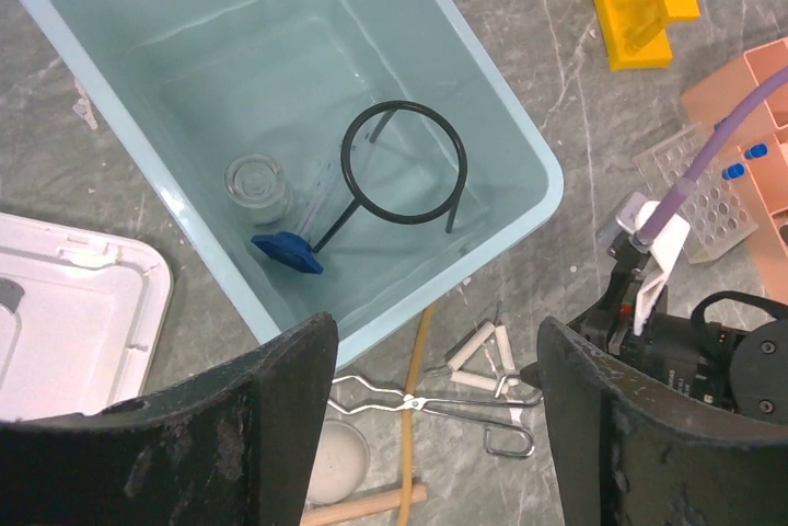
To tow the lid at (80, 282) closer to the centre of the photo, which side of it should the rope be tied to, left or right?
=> right
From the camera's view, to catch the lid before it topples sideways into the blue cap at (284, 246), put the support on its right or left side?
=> right
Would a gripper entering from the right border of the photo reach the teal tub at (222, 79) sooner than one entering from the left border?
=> no
